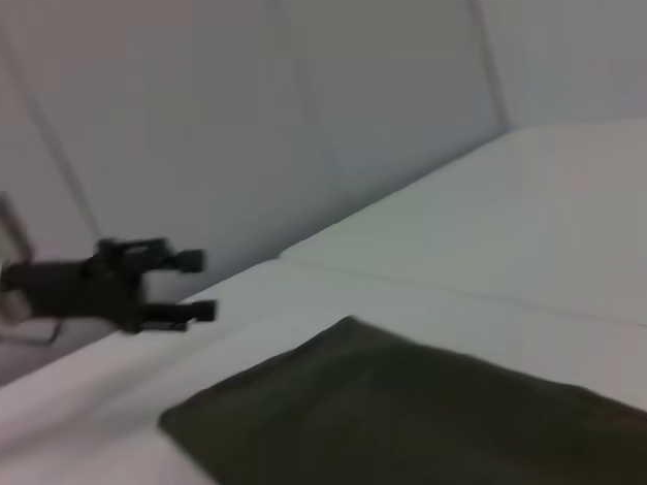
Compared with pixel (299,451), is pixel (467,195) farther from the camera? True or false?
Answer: True.
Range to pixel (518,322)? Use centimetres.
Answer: 52.5
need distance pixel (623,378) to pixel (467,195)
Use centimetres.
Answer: 53.5
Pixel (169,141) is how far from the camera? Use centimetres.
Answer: 88.7
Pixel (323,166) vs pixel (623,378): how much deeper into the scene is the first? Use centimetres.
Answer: 61.0
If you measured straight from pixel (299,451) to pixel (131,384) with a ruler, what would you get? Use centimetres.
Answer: 26.9
